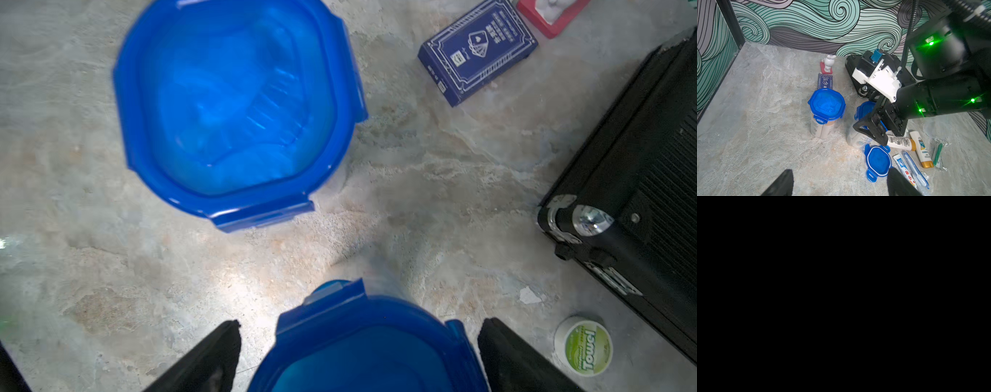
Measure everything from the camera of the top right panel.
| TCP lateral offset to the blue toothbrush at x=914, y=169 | 241 mm to the right |
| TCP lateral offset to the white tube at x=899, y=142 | 207 mm to the right |
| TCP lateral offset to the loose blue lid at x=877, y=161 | 119 mm to the right |
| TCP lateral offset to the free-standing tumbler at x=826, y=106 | 30 mm to the left |
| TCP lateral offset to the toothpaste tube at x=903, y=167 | 206 mm to the right |
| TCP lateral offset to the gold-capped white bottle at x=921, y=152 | 286 mm to the right |
